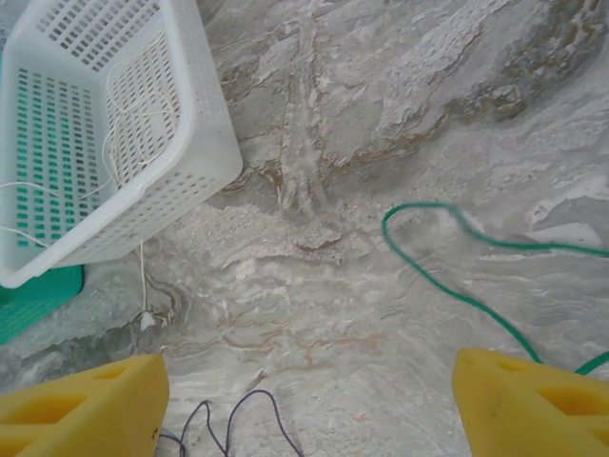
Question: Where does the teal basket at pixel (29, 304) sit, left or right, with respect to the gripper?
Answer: left

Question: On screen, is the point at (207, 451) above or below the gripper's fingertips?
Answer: below

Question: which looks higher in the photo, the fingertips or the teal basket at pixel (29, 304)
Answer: the teal basket at pixel (29, 304)

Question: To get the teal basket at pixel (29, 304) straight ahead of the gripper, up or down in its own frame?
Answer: down

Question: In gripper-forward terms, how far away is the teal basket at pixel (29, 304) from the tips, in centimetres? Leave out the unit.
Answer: 25.2

